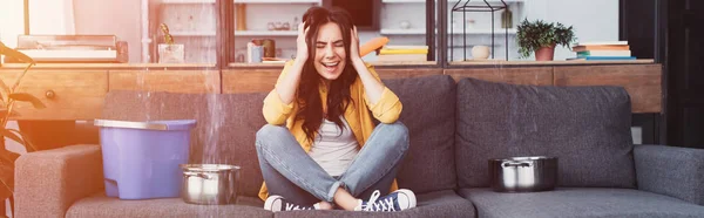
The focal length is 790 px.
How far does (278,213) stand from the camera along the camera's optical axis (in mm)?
2332

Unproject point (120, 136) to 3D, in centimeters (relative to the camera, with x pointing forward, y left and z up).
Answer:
(257, 75, -9)

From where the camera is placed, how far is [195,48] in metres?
7.10

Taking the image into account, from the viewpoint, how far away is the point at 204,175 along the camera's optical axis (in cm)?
244

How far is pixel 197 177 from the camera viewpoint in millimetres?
2436

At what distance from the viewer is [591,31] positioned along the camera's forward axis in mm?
6715

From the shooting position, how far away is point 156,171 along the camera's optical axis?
2607 millimetres

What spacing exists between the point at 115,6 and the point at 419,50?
3858 mm

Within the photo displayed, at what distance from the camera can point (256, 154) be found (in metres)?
2.84

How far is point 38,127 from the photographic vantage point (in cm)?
327

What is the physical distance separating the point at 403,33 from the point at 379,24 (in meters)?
0.24

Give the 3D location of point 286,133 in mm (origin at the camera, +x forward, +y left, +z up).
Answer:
(2486, 205, -76)

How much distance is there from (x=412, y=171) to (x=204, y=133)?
0.77 metres

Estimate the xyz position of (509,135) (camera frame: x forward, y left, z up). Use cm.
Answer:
(293, -59, -10)

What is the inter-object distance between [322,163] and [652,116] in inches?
60.9

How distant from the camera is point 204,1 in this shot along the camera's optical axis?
7785mm

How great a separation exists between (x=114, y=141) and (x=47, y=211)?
319 mm

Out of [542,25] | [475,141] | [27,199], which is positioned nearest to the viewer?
[27,199]

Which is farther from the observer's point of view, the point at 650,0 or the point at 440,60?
the point at 650,0

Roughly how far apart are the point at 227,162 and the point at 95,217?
606 mm

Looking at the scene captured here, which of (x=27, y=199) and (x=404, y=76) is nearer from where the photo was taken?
(x=27, y=199)

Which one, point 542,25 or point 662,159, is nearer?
point 662,159

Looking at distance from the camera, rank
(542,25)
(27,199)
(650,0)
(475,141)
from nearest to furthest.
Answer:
(27,199) < (475,141) < (542,25) < (650,0)
